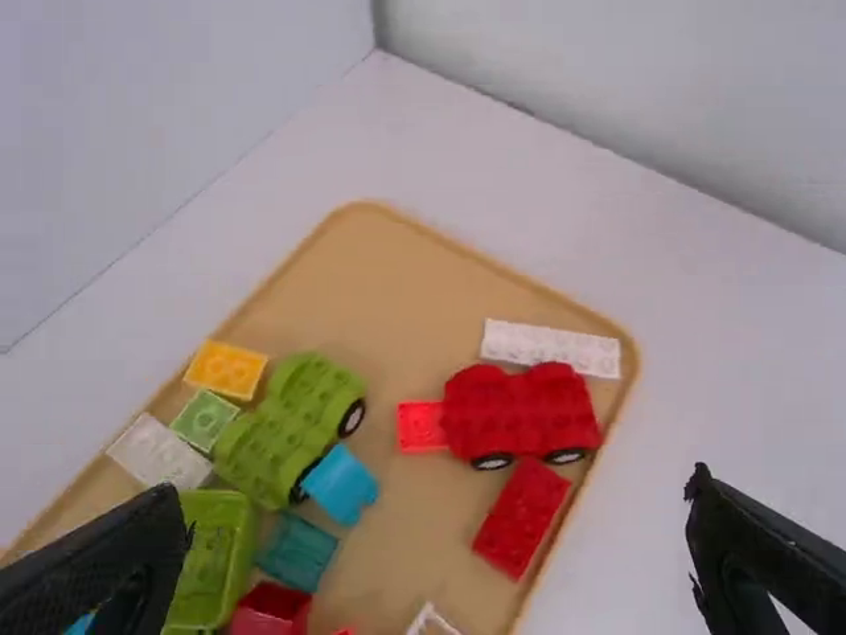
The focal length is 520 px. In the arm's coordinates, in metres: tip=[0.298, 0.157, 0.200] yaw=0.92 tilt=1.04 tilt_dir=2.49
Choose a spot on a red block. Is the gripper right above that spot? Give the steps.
Red block: at (525, 520)
Spot straight below the gripper: (436, 608)
Gap right in the image: about 0.051 m
Gap up in the image: about 0.044 m
Image right, in the arm's axes = (cos(yaw), sin(yaw)) = (cos(0.92), sin(0.92)) = (0.606, 0.796)
Image up, in the arm's axes = (-sin(yaw), cos(yaw)) = (-0.796, 0.606)
Move = gap right * image right + gap up * image up = 0.051 * (0.606, 0.796) + 0.044 * (-0.796, 0.606) = (-0.004, 0.067) m
Target = tip + move = (0.298, 0.157) + (-0.004, 0.067) = (0.294, 0.224) m
Distance to move = sqrt((-0.004)^2 + 0.067^2) = 0.067 m
Lined up (within 0.02 m)? 0.067 >= 0.02, so no
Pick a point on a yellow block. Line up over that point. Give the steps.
Yellow block: at (226, 368)
Spot straight below the gripper: (436, 608)
Gap right in the image: about -0.137 m
Gap up in the image: about 0.137 m
Image right, in the arm's axes = (cos(yaw), sin(yaw)) = (cos(0.92), sin(0.92)) = (0.606, 0.796)
Image up, in the arm's axes = (-sin(yaw), cos(yaw)) = (-0.796, 0.606)
Move = gap right * image right + gap up * image up = -0.137 * (0.606, 0.796) + 0.137 * (-0.796, 0.606) = (-0.192, -0.026) m
Target = tip + move = (0.298, 0.157) + (-0.192, -0.026) = (0.106, 0.131) m
Distance to move = sqrt((-0.192)^2 + (-0.026)^2) = 0.194 m
Already lined up (within 0.02 m)? 0.194 >= 0.02, so no
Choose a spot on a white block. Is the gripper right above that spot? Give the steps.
White block: at (549, 349)
Spot straight below the gripper: (436, 608)
Gap right in the image: about 0.079 m
Gap up in the image: about 0.158 m
Image right, in the arm's axes = (cos(yaw), sin(yaw)) = (cos(0.92), sin(0.92)) = (0.606, 0.796)
Image up, in the arm's axes = (-sin(yaw), cos(yaw)) = (-0.796, 0.606)
Move = gap right * image right + gap up * image up = 0.079 * (0.606, 0.796) + 0.158 * (-0.796, 0.606) = (-0.078, 0.159) m
Target = tip + move = (0.298, 0.157) + (-0.078, 0.159) = (0.220, 0.316) m
Distance to move = sqrt((-0.078)^2 + 0.159^2) = 0.177 m
Lined up (within 0.02 m)? 0.177 >= 0.02, so no
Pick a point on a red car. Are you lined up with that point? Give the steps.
Red car: at (520, 416)
Spot straight below the gripper: (436, 608)
Gap right in the image: about 0.052 m
Gap up in the image: about 0.102 m
Image right, in the arm's axes = (cos(yaw), sin(yaw)) = (cos(0.92), sin(0.92)) = (0.606, 0.796)
Image up, in the arm's axes = (-sin(yaw), cos(yaw)) = (-0.796, 0.606)
Move = gap right * image right + gap up * image up = 0.052 * (0.606, 0.796) + 0.102 * (-0.796, 0.606) = (-0.050, 0.103) m
Target = tip + move = (0.298, 0.157) + (-0.050, 0.103) = (0.248, 0.260) m
Distance to move = sqrt((-0.050)^2 + 0.103^2) = 0.114 m
Lined up (within 0.02 m)? 0.114 >= 0.02, so no
